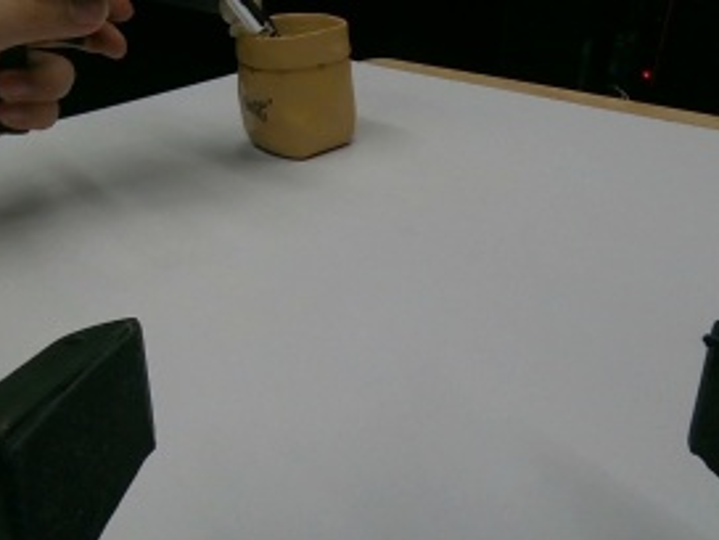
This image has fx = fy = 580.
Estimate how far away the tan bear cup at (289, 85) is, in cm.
37.8
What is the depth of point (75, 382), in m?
0.070
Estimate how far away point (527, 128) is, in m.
0.408
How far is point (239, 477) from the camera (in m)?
0.173
